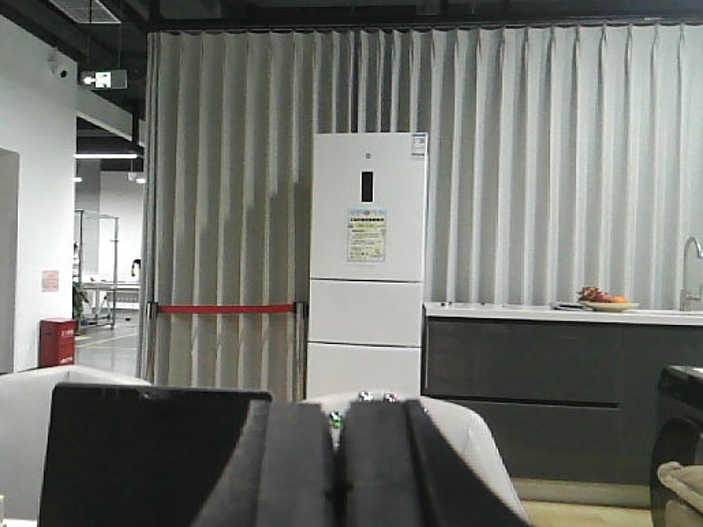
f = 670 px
Which one's further back, the point at (326, 216) or the point at (403, 522)?
A: the point at (403, 522)
B: the point at (326, 216)
Answer:
B
Hey, which is nearer the camera, the point at (468, 228) or the point at (593, 436)?
A: the point at (593, 436)
B: the point at (468, 228)
Answer:
A
Guess how far the point at (400, 228) is from the lens.
A: 0.53 meters
B: 1.83 meters
C: 3.40 meters
D: 0.98 meters
Answer:
C
Tell me the distance from the viewpoint to the point at (397, 369).
A: 0.39 meters
B: 1.66 meters
C: 3.40 meters
D: 0.81 meters
Answer:
C
